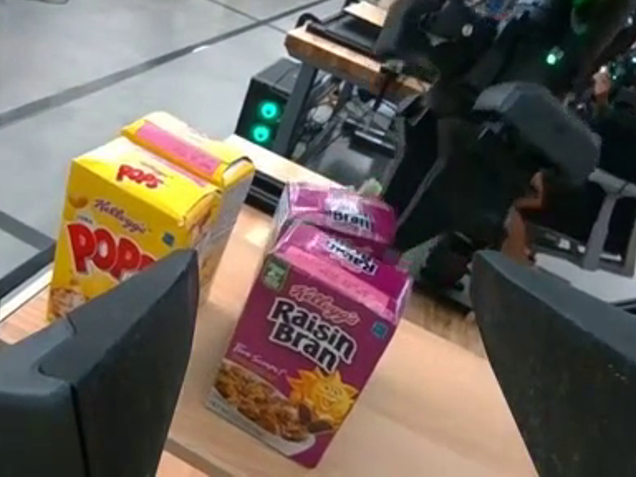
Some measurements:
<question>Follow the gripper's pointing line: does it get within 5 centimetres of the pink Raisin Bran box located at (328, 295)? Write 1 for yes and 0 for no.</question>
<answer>0</answer>
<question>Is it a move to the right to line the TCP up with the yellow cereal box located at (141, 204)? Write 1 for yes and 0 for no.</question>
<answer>0</answer>
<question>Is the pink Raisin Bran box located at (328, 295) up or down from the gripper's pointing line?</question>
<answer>Down.</answer>
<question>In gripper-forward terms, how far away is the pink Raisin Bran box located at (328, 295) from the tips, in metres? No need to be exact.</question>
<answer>0.13 metres.</answer>
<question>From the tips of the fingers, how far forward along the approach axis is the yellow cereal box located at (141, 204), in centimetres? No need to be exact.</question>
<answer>15 centimetres.</answer>
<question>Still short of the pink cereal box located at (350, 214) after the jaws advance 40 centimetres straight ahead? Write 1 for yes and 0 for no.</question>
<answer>0</answer>
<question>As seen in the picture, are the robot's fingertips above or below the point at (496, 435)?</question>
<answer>Above.</answer>
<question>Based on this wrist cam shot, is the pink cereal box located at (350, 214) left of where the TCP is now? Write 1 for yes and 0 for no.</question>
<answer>0</answer>
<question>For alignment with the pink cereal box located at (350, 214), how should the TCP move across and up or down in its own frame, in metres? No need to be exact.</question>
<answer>Right 0.02 metres, then down 0.07 metres.</answer>
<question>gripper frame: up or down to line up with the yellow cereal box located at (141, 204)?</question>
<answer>Down.</answer>
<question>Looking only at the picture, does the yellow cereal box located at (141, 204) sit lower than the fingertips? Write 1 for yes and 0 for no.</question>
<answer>0.</answer>
